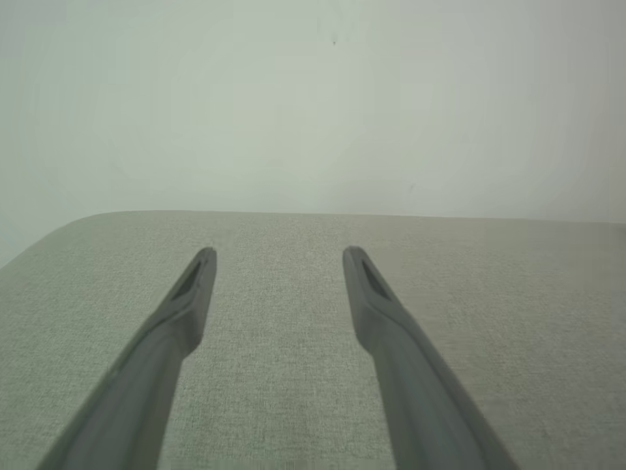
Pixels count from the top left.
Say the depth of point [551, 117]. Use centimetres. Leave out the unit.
62.9
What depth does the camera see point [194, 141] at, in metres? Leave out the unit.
0.581
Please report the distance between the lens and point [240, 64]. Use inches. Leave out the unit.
21.2
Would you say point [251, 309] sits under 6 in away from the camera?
no
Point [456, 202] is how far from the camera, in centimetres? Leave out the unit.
68.5
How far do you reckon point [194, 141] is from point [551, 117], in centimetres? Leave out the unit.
66.6
